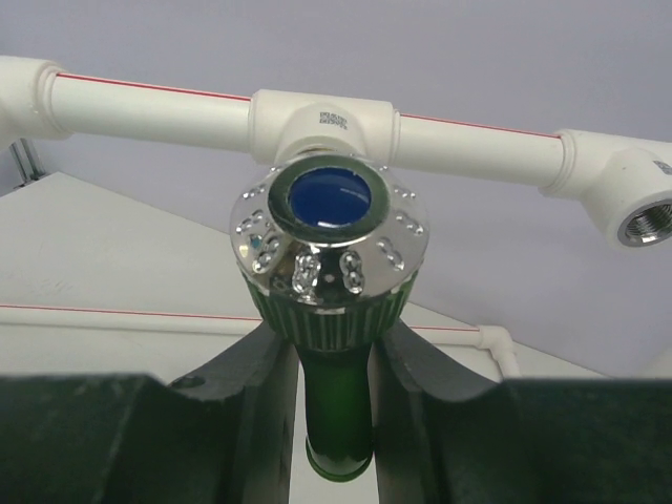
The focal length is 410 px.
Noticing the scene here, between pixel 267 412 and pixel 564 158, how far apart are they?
0.646ft

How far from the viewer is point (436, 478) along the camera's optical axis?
0.180 ft

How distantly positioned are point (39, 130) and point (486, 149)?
0.210 metres

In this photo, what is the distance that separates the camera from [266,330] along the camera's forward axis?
0.109 metres

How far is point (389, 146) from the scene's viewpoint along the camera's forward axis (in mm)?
193

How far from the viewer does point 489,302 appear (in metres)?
0.605

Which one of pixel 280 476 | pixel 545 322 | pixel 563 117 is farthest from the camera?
pixel 545 322

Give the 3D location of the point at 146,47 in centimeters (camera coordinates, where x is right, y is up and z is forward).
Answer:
(-27.1, 29.7, 57.5)

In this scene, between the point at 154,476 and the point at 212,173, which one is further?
the point at 212,173

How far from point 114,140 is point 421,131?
0.671 metres

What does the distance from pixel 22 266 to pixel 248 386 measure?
0.698m

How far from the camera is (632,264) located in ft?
1.626

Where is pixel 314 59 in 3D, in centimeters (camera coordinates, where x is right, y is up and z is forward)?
(-2.8, 24.3, 49.9)

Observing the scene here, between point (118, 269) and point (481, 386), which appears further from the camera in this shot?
point (118, 269)

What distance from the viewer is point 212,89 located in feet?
1.887

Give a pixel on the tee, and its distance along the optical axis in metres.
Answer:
[323, 118], 0.170 metres

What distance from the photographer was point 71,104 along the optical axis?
7.05 inches

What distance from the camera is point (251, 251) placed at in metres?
0.081
